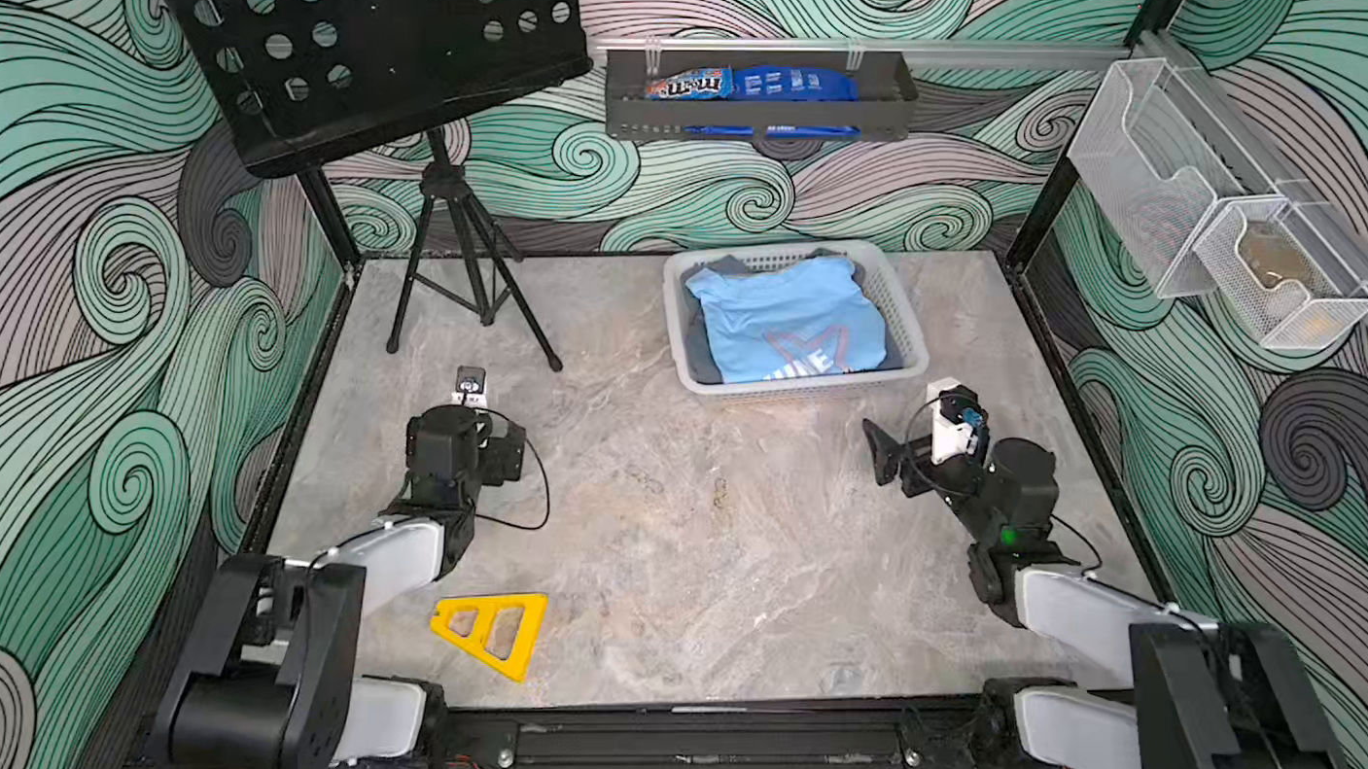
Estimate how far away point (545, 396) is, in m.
1.050
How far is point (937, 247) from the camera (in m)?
1.275
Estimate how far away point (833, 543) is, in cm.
90.9
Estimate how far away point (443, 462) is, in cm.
70.3
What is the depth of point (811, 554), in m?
0.897
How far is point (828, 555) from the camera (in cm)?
89.7
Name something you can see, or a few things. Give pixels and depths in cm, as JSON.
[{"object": "yellow triangular toy block", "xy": [496, 624], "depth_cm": 84.1}, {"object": "white plastic basket", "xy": [907, 354], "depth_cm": 100.8}]
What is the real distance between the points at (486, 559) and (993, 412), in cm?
74.9
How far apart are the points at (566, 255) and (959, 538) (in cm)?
77.8
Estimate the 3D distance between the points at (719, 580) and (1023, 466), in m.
0.387
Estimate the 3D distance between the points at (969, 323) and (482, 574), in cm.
83.3
